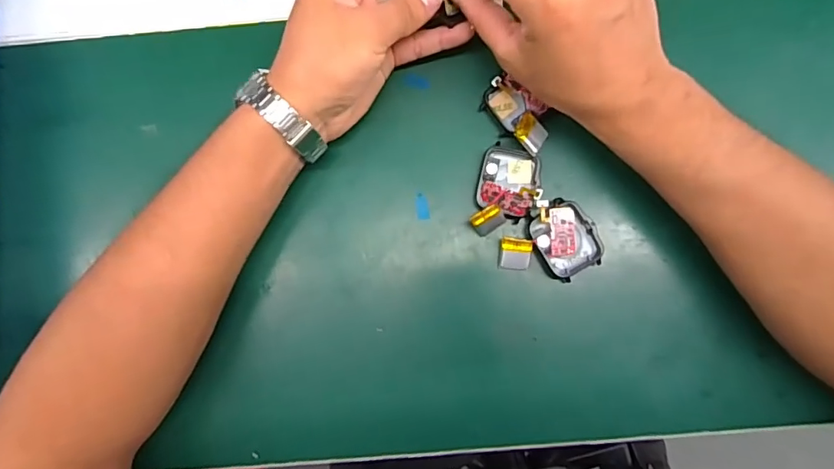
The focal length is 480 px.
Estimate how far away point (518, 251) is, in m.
0.307
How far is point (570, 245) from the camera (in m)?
0.302
